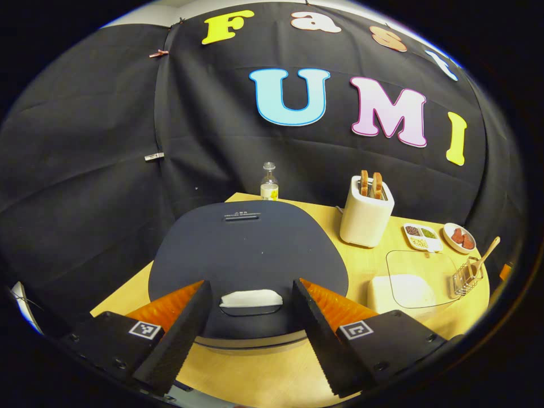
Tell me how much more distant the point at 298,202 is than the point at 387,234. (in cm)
around 22.8 centimetres
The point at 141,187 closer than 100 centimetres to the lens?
yes
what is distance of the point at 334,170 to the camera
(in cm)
around 69.6 centimetres
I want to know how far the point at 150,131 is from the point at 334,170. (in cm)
around 88.6 centimetres
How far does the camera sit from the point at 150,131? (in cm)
around 68.6 centimetres
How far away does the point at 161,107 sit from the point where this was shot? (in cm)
around 68.5 centimetres
